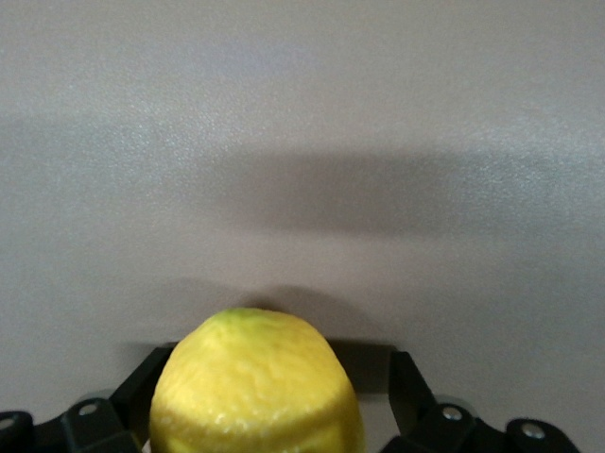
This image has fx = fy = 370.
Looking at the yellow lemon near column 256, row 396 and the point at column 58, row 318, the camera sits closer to the yellow lemon near column 256, row 396.
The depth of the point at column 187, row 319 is 14 centimeters.
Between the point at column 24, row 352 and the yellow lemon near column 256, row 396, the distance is 11 centimeters.
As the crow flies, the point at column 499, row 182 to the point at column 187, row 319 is 13 centimeters.
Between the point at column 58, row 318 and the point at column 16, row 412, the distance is 5 centimeters.
